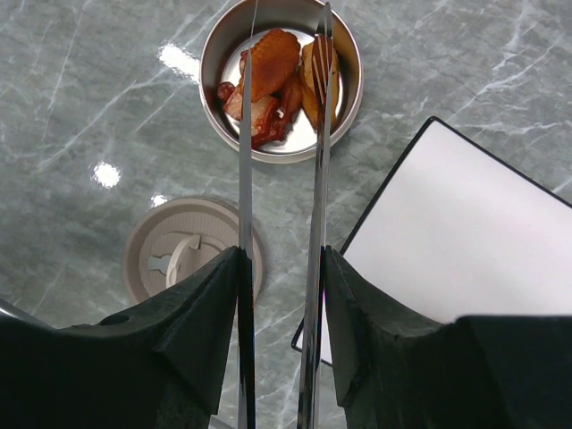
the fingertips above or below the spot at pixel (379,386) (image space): above
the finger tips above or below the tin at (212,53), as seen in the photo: below
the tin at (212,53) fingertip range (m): 0.170
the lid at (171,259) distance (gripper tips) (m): 0.139
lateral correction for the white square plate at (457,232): right
